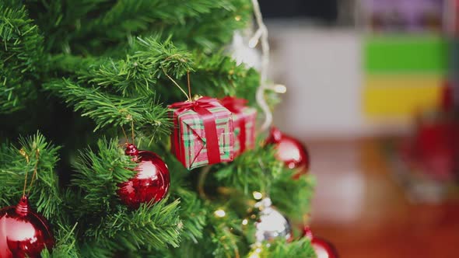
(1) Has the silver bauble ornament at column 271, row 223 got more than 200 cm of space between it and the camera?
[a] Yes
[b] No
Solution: [b] No
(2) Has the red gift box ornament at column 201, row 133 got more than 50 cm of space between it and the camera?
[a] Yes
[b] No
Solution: [a] Yes
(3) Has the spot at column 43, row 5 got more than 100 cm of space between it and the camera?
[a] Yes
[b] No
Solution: [b] No
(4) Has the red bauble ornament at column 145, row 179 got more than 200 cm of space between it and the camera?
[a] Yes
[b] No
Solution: [b] No
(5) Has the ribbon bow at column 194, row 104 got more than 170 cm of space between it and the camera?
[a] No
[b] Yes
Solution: [a] No
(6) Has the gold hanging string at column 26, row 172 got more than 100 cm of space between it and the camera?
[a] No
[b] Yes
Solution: [a] No
